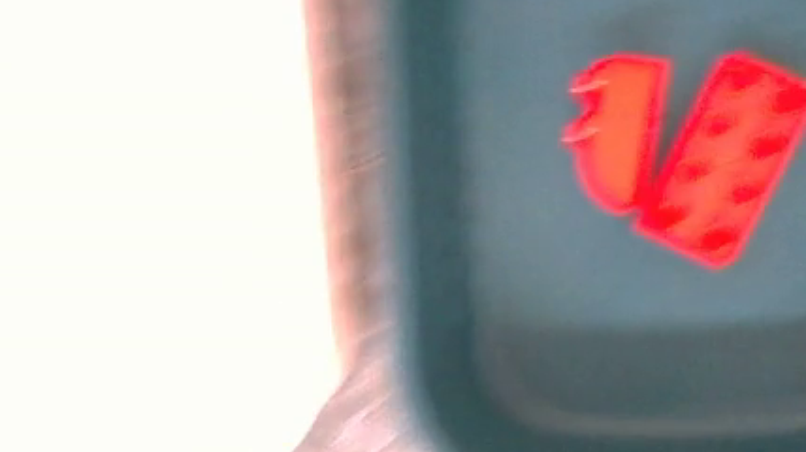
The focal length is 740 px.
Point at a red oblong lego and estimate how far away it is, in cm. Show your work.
Location: (729, 159)
Edges: (678, 250), (775, 67)
Size in pixels = √((775 - 678)² + (250 - 67)²) = 207 px
True size ≈ 6.6 cm
Distance = focal length × true size / size in pixels = 740 × 6.6 / 207 = 23.6 cm
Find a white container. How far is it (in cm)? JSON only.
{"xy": [100, 330], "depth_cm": 30.4}
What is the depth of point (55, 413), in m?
0.293
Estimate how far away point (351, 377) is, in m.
0.286
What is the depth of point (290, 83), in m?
0.221
